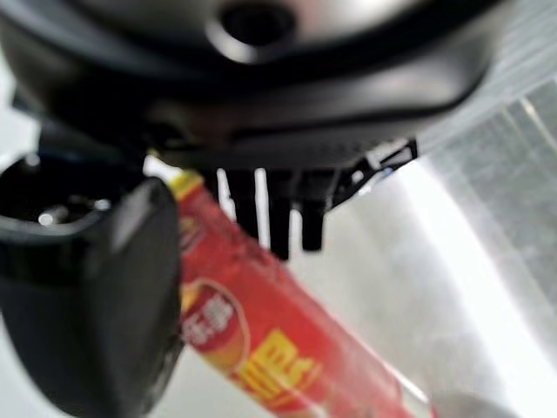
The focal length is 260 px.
1. depth of the point at [352, 201]
A rough figure will do.
Looks like 43 cm.
2. What's the depth to the point at [446, 344]? A rough figure will do.
22 cm, roughly.
3. is the point at [106, 306] more distant from the lens than the point at [193, 218]
nope
4. Is the gap between the camera and the point at [479, 359] smaller than 40 cm?
yep
